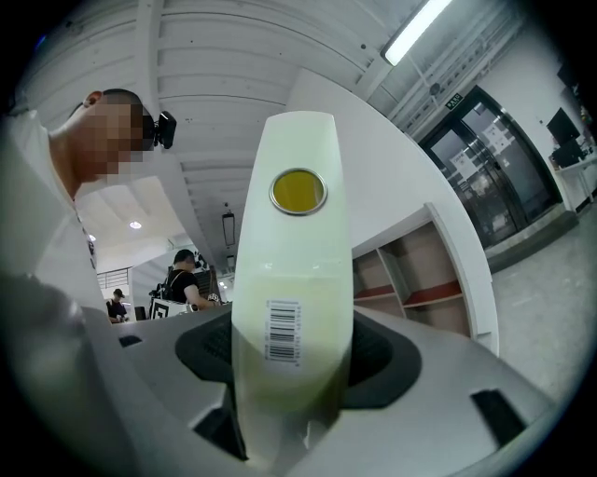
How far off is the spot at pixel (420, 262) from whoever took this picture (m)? ~0.509 m
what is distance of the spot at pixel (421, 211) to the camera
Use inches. ~16.4 in
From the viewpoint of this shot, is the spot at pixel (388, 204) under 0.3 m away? no
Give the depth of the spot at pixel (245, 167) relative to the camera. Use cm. ~186.4 cm
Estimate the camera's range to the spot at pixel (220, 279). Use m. ~5.307 m
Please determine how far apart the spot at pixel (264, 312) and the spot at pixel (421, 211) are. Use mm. ~595 mm
